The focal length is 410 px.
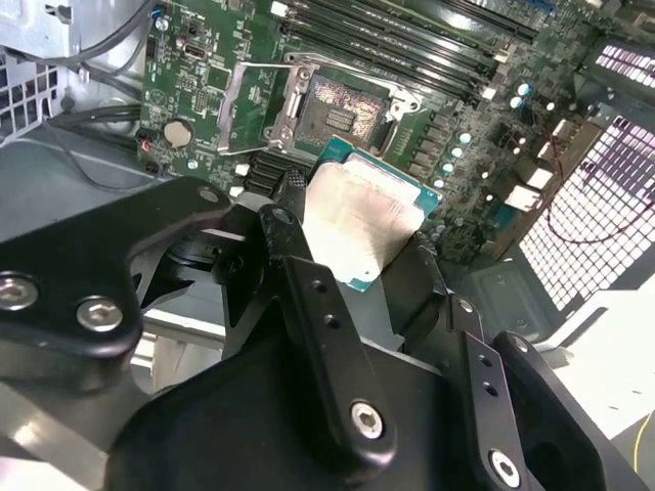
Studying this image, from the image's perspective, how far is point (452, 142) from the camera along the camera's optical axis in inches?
12.26

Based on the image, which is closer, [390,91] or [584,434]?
[584,434]

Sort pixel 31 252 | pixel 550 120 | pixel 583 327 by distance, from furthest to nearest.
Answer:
pixel 550 120, pixel 583 327, pixel 31 252

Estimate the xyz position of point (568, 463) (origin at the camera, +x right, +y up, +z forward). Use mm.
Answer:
(52, -47, 86)

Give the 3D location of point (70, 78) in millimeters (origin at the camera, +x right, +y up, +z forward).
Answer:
(-195, 126, 306)

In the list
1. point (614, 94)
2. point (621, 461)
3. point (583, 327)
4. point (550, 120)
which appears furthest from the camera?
point (550, 120)

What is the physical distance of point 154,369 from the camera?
43.9 centimetres

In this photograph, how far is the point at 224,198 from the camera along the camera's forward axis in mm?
105

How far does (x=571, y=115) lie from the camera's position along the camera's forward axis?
0.949 ft

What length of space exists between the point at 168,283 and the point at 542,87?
295mm

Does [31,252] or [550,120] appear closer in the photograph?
[31,252]

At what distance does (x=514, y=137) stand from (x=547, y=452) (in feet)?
0.869

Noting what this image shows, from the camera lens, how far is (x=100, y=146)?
0.332m

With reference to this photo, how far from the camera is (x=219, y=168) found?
32.9 cm

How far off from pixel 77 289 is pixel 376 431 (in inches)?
1.99

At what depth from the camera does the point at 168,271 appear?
0.099m

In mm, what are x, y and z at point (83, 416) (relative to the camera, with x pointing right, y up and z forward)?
(-33, -24, 55)

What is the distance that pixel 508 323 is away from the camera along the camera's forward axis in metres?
0.274

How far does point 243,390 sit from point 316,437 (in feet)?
0.045

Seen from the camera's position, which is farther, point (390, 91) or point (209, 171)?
point (209, 171)

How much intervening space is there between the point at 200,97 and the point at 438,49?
6.75 inches

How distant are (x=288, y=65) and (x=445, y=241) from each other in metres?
0.201

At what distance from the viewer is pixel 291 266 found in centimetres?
8.8
